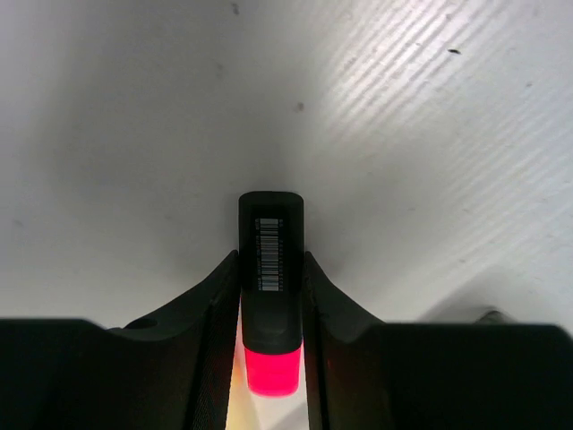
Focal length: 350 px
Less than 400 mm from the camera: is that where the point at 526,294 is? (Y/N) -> Y
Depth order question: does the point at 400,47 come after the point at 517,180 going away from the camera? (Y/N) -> N
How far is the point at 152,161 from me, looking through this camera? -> 129 mm
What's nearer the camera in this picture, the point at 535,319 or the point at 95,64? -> the point at 95,64
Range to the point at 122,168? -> 131 mm
